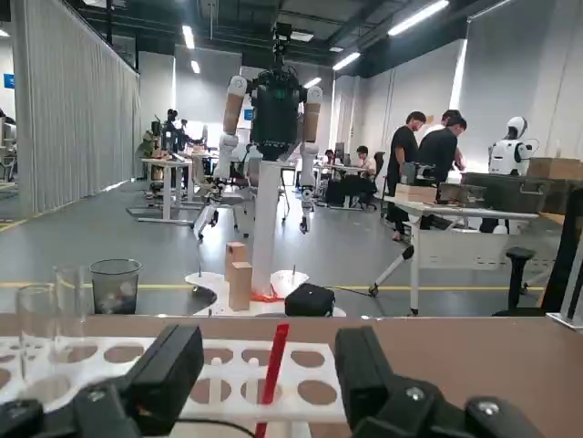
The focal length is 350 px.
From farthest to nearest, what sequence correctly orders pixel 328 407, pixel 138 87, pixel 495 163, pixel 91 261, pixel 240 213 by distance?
1. pixel 138 87
2. pixel 240 213
3. pixel 495 163
4. pixel 91 261
5. pixel 328 407

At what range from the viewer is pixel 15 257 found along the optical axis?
104.29 inches

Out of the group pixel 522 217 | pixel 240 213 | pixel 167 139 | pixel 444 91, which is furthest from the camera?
pixel 444 91

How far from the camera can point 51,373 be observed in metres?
0.191

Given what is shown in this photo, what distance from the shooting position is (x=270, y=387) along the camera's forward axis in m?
0.181

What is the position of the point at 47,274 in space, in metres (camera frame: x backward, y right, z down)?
(-2.404, -1.698, 0.354)

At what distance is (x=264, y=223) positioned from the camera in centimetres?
202.1

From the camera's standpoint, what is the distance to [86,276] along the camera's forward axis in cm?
244.0

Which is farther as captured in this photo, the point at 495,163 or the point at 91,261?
the point at 495,163

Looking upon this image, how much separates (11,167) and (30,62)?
288.0cm

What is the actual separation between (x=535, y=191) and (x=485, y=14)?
4641 millimetres

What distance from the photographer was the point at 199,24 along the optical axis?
677.8 cm

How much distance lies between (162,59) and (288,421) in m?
7.882

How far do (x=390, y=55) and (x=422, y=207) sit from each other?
6244mm

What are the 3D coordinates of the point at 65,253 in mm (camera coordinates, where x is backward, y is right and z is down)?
(-2849, -1869, 249)

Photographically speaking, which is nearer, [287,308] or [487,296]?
[287,308]

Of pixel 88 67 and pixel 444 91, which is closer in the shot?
pixel 88 67

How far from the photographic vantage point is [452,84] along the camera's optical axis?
5.931 m

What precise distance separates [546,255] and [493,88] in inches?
148.86

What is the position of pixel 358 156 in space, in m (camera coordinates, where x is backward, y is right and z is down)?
(-6.970, 1.265, -1.307)

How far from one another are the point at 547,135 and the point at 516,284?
3962 millimetres

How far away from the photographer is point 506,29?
16.658 feet

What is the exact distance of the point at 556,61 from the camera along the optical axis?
434.8cm
